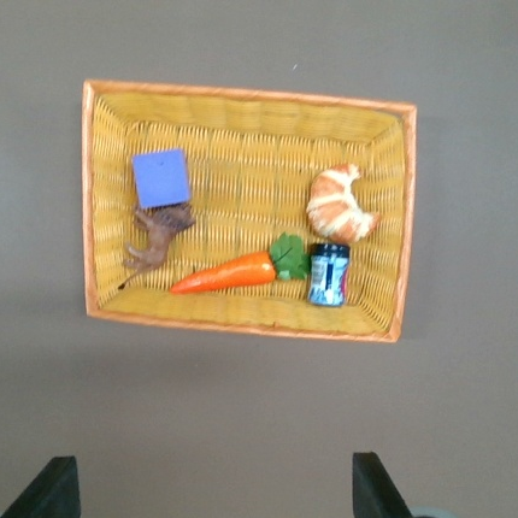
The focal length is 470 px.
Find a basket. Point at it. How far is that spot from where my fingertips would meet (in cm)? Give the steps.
Where the fingertips would meet: at (217, 460), depth ≈ 16.4 cm
Basket: at (254, 145), depth ≈ 60.3 cm
Forward = object depth - fingertip depth = 60.3 - 16.4 = 43.9 cm
Right of the fingertips ≈ 1.9 cm
Down from the fingertips ≈ -24.8 cm
Total distance = √(forward² + right² + down²) = √(43.9² + 1.9² + (-24.8)²) = 50.5 cm
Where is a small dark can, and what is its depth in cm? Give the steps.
Location: (330, 258)
Opposite edges: (327, 305), (330, 243)
Size in the image = √((330 - 327)² + (305 - 243)²) = 62 px
Real size ≈ 7.7 cm
Depth = focal length × real size / size in the image = 470 × 7.7 / 62 = 58.4 cm
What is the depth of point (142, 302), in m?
0.597
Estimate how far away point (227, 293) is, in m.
0.626
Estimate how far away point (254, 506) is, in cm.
65.9
